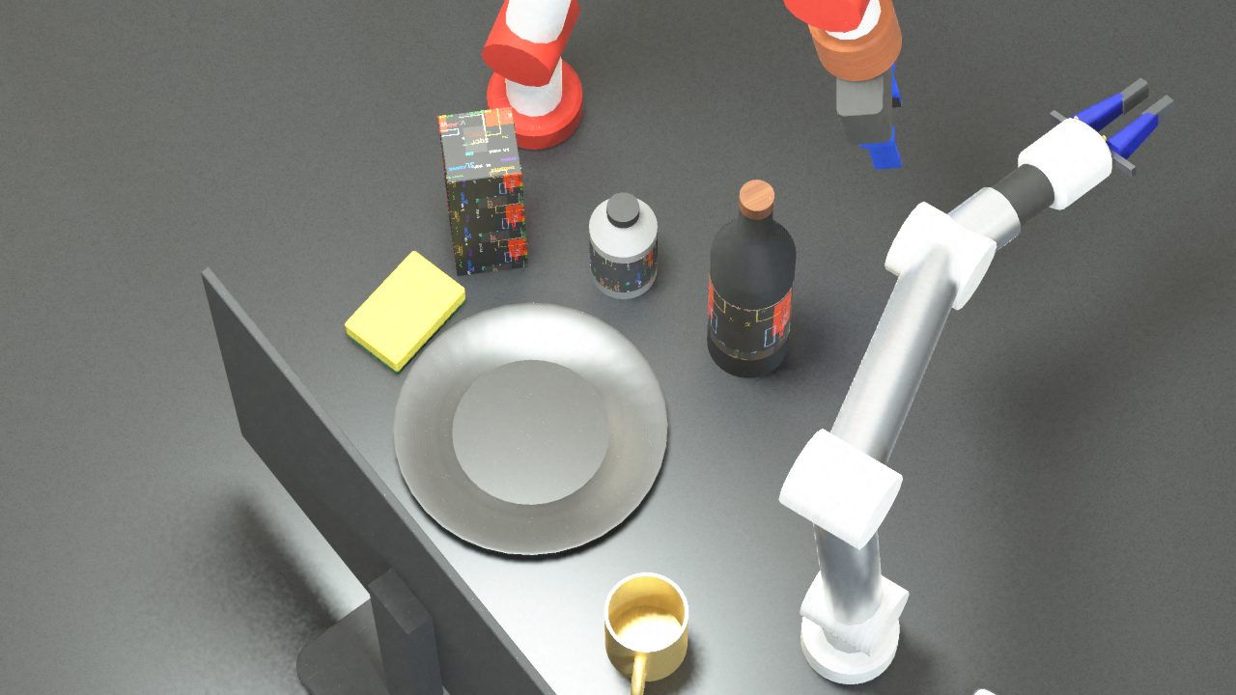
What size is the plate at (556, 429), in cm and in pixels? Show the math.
Physical size ≈ 25.0 cm
Endpoints: (393, 429), (666, 429)
Apparent size = 666 − 393 = 273 px
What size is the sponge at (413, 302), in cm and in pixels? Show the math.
Physical size ≈ 10.3 cm
Endpoints: (369, 352), (442, 272)
Apparent size = √((442 − 369)² + (352 − 272)²) = 108 px
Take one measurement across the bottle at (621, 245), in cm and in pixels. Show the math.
Physical size ≈ 6.1 cm
Endpoints: (590, 245), (657, 245)
Apparent size = 657 − 590 = 67 px
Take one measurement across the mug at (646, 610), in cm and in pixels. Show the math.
Physical size ≈ 9.7 cm
Endpoints: (646, 572), (646, 681)
Apparent size = 681 − 572 = 109 px
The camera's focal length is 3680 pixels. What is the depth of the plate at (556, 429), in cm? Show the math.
Depth = focal length × physical size / apparent size = 3680 × 25.0 / 273 = 337.0 cm
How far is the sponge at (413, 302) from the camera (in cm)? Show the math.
Depth = focal length × physical size / apparent size = 3680 × 10.3 / 108 = 351.0 cm
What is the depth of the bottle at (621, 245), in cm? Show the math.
Depth = focal length × physical size / apparent size = 3680 × 6.1 / 67 = 335.0 cm
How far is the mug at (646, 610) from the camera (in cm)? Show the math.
Depth = focal length × physical size / apparent size = 3680 × 9.7 / 109 = 327.5 cm
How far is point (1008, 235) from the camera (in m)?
3.148
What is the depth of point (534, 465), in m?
3.370
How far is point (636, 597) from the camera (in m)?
3.292
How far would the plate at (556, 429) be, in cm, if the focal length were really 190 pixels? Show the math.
Depth = focal length × physical size / apparent size = 190 × 25.0 / 273 = 17.4 cm
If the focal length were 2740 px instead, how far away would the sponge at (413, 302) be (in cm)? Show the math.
Depth = focal length × physical size / apparent size = 2740 × 10.3 / 108 = 261.3 cm
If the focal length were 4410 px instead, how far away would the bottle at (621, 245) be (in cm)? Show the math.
Depth = focal length × physical size / apparent size = 4410 × 6.1 / 67 = 401.5 cm
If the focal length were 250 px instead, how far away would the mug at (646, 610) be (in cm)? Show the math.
Depth = focal length × physical size / apparent size = 250 × 9.7 / 109 = 22.2 cm
